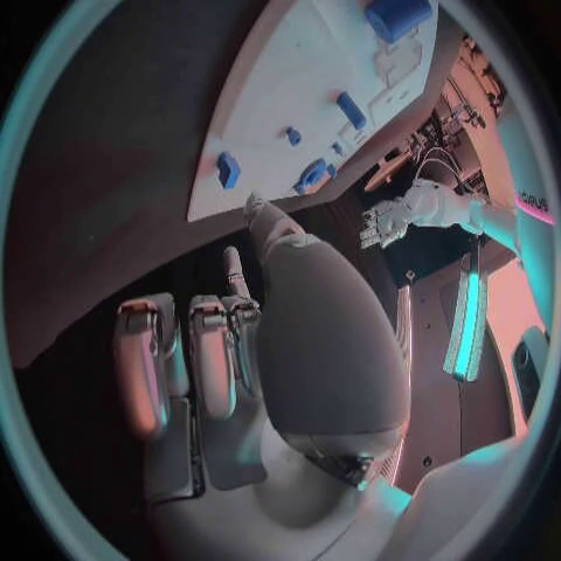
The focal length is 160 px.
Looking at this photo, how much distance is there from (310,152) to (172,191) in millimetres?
212

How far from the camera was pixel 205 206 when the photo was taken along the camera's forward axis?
0.619ft

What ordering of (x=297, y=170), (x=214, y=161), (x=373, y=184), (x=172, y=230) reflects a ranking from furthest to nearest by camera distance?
(x=373, y=184) > (x=297, y=170) > (x=172, y=230) > (x=214, y=161)

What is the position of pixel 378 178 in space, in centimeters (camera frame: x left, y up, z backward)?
(-110.9, 90.4, -137.0)

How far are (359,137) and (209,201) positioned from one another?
1.004 ft

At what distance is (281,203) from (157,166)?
0.302 metres

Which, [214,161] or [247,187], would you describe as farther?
[247,187]

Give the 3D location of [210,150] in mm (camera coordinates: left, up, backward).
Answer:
(61, 99, -121)

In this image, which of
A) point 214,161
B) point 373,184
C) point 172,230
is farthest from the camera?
point 373,184

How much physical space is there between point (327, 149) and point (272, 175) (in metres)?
0.121

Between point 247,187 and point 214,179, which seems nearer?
point 214,179

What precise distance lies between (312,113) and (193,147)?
0.128 m

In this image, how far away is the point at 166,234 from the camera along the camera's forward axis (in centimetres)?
18.4

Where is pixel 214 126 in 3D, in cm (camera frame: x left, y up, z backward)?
(5.2, 10.4, -10.3)

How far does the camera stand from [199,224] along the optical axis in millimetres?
226

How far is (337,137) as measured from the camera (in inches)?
8.74

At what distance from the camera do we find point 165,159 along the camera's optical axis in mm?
101

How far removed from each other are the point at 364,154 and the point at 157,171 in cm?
52.9

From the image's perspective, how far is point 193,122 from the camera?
9.1cm

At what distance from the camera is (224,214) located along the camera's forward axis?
0.252 m

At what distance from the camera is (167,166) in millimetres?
108

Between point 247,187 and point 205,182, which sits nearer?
point 205,182

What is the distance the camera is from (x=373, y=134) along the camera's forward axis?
0.913 ft
